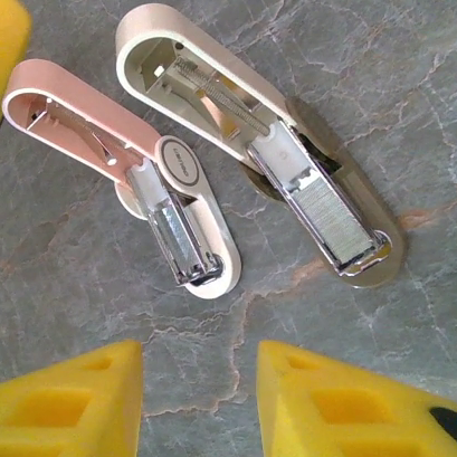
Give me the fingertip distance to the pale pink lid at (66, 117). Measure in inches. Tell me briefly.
I'd put it at 4.1 in.
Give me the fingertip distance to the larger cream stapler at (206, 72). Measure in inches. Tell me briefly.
I'd put it at 3.0 in.
